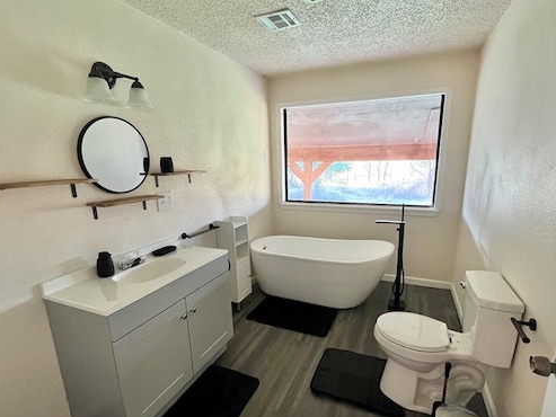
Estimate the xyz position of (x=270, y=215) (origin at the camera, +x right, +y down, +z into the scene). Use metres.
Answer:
(-0.10, 0.12, 3.91)

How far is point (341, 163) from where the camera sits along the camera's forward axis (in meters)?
3.64

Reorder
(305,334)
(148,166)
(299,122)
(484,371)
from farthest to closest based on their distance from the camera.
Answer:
(299,122)
(305,334)
(148,166)
(484,371)

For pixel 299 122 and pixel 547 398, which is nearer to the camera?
pixel 547 398

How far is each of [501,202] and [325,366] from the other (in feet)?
5.38

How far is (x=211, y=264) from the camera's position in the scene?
200 cm

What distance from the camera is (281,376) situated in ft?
6.46

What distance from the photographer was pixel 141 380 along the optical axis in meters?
1.47

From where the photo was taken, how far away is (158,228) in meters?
2.21

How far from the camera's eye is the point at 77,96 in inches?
65.4

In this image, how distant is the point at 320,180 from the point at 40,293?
9.93 ft

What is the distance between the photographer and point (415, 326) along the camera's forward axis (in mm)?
1683

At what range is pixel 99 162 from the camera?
175cm

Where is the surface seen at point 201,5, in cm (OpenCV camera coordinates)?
(-50, -132, 196)

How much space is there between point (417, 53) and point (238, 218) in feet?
8.03

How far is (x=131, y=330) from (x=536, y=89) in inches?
91.8

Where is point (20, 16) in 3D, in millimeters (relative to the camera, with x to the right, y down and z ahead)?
(-1212, -901, 1434)

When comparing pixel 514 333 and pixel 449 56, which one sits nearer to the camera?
pixel 514 333

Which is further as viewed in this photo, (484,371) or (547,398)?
(484,371)

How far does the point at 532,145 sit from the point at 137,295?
2129 millimetres

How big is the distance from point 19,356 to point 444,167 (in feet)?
12.2

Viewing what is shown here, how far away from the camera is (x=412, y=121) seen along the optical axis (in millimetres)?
3248

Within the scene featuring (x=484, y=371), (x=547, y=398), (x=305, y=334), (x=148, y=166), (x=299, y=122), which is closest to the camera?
(x=547, y=398)
